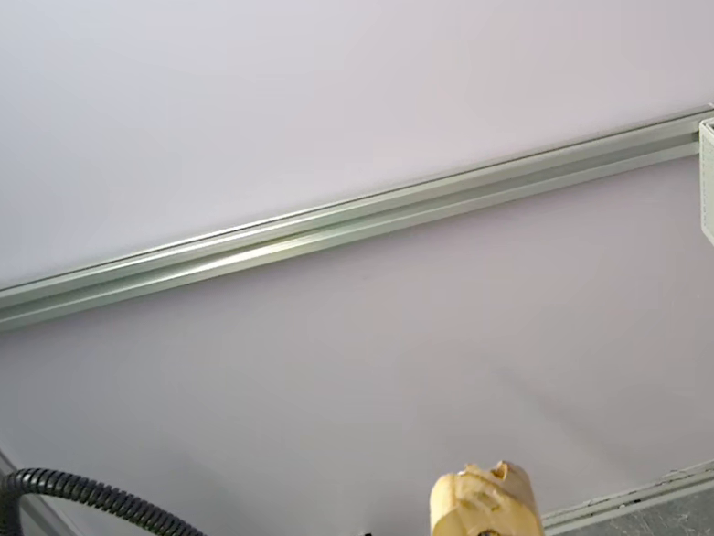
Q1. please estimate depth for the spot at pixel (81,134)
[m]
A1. 0.581

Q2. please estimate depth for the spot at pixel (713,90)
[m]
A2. 0.482

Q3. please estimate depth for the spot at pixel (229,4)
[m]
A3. 0.521

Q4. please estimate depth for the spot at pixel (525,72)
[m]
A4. 0.504

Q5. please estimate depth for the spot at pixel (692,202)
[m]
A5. 0.517

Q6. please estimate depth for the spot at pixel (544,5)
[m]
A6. 0.481

